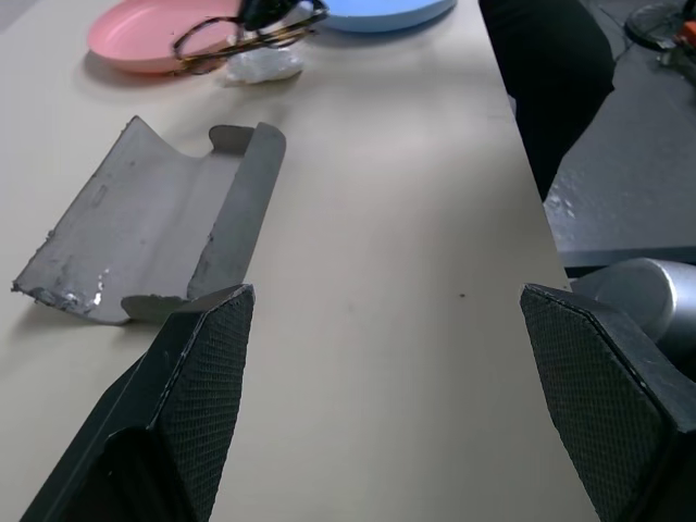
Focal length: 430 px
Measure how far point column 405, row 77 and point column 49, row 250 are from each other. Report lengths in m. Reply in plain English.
Around 0.298 meters, point to point.
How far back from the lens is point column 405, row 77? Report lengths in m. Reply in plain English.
I'd estimate 0.374 meters.
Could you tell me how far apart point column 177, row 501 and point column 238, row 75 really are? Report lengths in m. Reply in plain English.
That's roughly 0.395 meters.
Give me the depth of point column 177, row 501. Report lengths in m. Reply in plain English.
I'd say 0.063 meters.
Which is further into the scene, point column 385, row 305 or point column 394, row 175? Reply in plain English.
Point column 394, row 175, by depth.
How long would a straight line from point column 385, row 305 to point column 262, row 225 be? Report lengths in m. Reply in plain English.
About 0.102 meters, straight-line.
